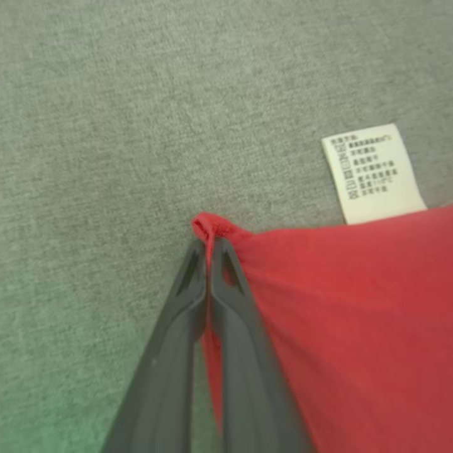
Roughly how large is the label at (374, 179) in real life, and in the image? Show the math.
True span ≈ 3.0 cm
Edges: (360, 130), (386, 217)
Apparent span = √((386 − 360)² + (217 − 130)²) = 91 px
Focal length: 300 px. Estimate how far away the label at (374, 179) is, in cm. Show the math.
Depth = focal length × true span ÷ apparent span = 300 × 3.0 ÷ 91 = 9.9 cm
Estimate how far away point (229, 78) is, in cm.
9.8
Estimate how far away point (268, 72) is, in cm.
9.9
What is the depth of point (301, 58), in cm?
10.1
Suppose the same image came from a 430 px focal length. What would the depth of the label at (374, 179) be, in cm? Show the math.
Depth = focal length × true span ÷ apparent span = 430 × 3.0 ÷ 91 = 14.2 cm
